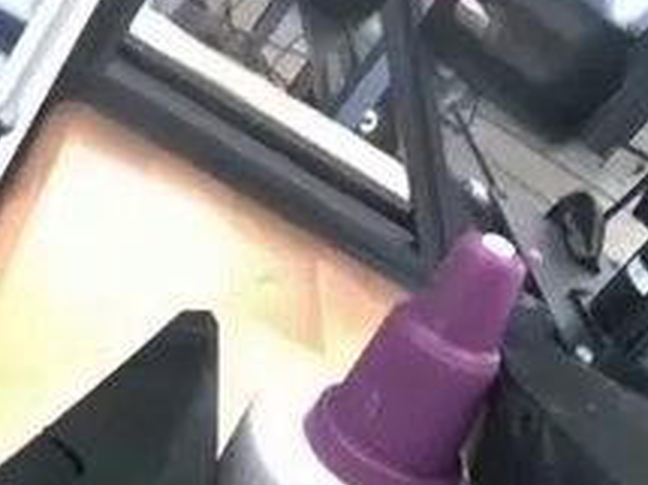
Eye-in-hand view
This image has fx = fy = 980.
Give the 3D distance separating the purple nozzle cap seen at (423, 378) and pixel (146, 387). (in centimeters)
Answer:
2.6 cm
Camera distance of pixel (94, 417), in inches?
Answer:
3.1 in
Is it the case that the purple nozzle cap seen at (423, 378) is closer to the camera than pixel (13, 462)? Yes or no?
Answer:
no
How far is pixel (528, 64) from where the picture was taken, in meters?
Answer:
0.165 m
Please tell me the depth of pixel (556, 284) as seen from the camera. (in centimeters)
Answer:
60.8 cm
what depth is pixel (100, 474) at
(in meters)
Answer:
0.069 m
